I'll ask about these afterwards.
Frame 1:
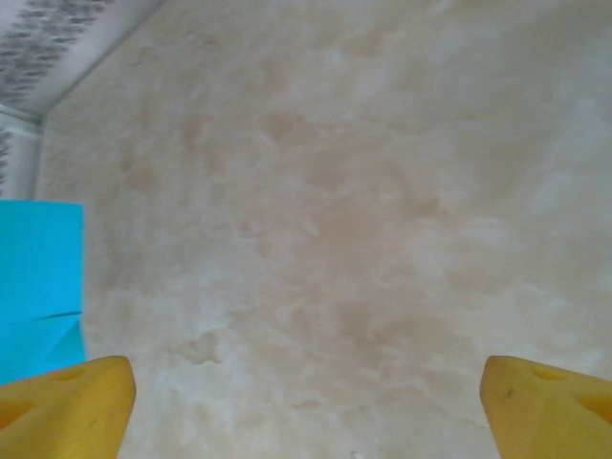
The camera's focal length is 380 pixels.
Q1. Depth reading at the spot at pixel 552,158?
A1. 18.5 centimeters.

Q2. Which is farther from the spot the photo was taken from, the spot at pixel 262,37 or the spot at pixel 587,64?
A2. The spot at pixel 262,37.

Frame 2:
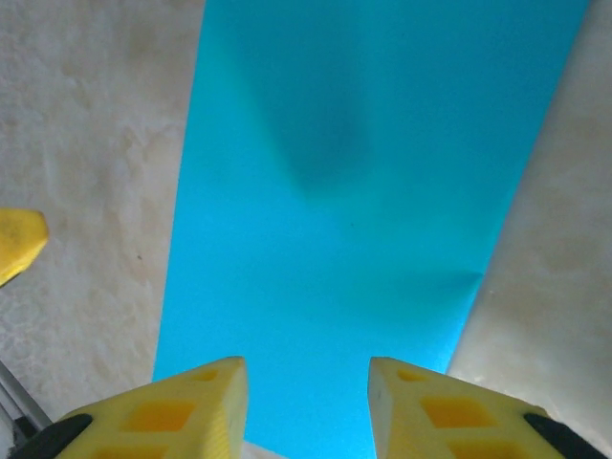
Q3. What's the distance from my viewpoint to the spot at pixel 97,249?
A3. 25.8 centimeters.

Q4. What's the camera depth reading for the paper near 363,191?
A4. 12.0 centimeters.

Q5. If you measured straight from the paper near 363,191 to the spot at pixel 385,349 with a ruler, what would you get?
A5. 5.3 centimeters.

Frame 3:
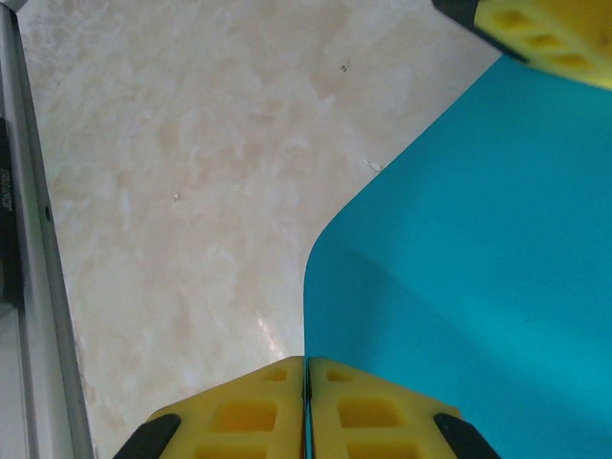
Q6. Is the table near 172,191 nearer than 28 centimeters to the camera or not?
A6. Yes.

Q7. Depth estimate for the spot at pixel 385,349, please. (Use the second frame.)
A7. 12.5 centimeters.

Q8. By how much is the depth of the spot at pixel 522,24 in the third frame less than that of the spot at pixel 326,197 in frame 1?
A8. 17.5 centimeters.

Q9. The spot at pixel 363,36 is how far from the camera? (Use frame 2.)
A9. 11.3 centimeters.

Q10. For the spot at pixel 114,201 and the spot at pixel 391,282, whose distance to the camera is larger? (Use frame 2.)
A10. The spot at pixel 114,201.

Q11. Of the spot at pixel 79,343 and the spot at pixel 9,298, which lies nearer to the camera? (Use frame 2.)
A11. The spot at pixel 79,343.

